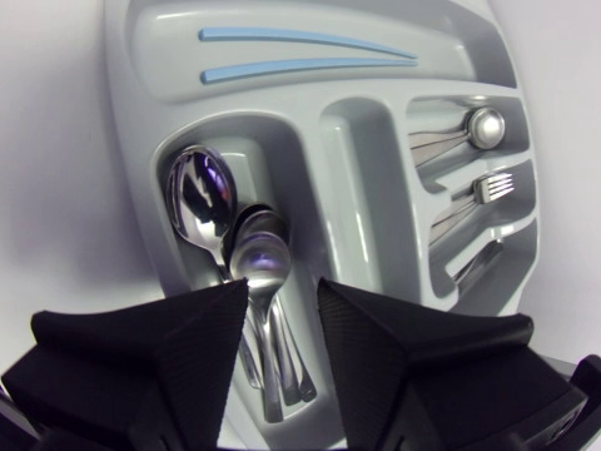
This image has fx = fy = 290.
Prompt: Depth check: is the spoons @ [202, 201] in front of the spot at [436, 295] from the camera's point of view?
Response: yes

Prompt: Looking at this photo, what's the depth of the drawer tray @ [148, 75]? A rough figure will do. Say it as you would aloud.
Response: one hundred eight millimetres

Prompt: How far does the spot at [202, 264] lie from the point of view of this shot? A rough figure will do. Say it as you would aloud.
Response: one hundred twenty millimetres

